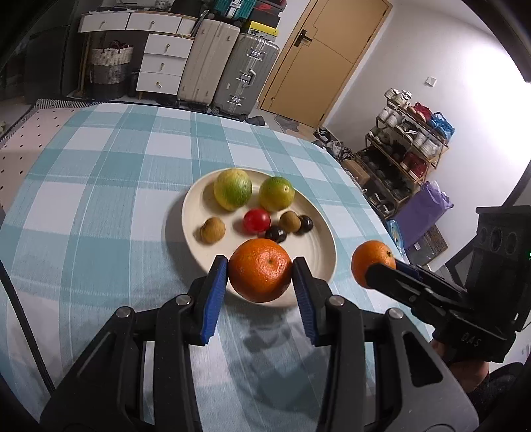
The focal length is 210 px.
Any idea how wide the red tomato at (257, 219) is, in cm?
Something like 3.7 cm.

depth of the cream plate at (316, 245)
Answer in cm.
That's 31.5 cm.

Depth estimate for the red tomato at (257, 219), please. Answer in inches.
Depth: 10.5 in.

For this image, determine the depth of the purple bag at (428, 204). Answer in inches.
Its depth is about 48.8 in.

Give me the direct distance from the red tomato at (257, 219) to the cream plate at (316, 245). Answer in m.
~0.113 m

